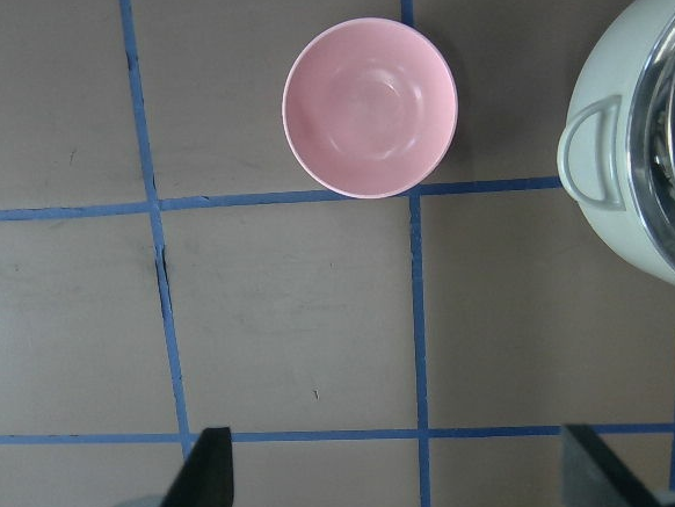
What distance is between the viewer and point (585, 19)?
426 mm

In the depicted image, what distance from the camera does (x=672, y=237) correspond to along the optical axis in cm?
34.0

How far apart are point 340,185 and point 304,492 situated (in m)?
0.324

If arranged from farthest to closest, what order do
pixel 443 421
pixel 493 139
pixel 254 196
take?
1. pixel 443 421
2. pixel 254 196
3. pixel 493 139

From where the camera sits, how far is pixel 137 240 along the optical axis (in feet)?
1.662

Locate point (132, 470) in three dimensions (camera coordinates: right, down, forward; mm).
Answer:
(-212, 224, 565)

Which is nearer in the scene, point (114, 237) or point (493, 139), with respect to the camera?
point (493, 139)

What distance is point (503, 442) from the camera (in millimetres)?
516

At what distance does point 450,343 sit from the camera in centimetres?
49.9

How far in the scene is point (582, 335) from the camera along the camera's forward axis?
485 mm

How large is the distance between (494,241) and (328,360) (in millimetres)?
190

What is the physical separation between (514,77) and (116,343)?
1.454ft

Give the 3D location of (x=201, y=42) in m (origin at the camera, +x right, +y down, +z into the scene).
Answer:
(-0.117, -0.181, 0.461)

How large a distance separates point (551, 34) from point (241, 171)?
286 mm

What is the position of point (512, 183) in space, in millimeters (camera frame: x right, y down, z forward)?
(151, -60, 460)

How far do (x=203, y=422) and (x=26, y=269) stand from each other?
227 mm

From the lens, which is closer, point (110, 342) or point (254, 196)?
point (254, 196)

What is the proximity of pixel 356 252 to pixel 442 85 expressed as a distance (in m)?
0.164

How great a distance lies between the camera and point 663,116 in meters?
0.333

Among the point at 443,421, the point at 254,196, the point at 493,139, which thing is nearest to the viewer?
the point at 493,139

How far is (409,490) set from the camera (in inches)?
21.20

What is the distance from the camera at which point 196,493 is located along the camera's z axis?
116 mm

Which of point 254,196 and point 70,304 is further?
point 70,304
